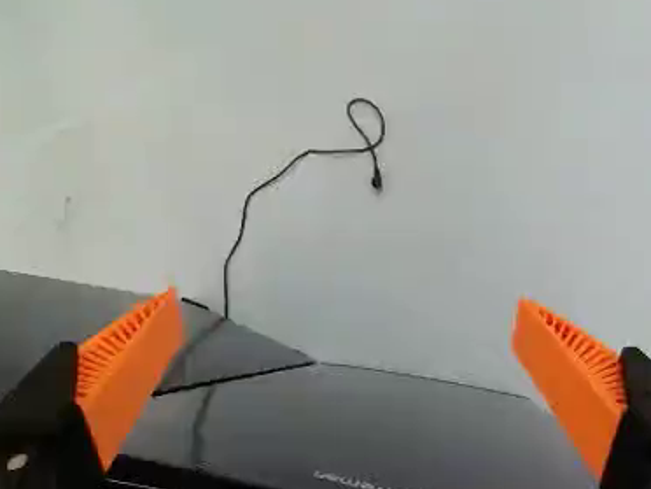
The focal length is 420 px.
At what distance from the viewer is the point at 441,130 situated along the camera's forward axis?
1084 millimetres

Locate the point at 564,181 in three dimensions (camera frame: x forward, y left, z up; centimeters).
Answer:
(97.8, -58.6, 15.3)

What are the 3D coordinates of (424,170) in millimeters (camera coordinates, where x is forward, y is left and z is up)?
(1074, -262, 192)

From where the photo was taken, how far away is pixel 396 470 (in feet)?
0.92

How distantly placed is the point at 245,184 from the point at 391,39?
0.60 m

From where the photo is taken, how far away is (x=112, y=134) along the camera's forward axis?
1.36 m

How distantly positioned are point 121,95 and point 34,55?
0.47 metres

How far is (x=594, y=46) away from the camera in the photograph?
3.371ft

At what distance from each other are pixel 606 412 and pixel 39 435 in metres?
0.15

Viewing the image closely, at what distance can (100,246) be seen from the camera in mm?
1274

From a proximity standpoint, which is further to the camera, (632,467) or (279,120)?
(279,120)

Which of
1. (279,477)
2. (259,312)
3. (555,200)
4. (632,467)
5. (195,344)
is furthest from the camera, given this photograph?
(259,312)

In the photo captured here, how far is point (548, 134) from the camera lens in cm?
101.0

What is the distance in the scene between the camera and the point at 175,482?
0.23 meters

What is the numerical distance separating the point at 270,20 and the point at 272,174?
540mm

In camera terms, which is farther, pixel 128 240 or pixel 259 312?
pixel 128 240

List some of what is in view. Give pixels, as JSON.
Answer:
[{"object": "thin black cord", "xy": [242, 226]}]

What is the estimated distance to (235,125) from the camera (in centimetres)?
125.1
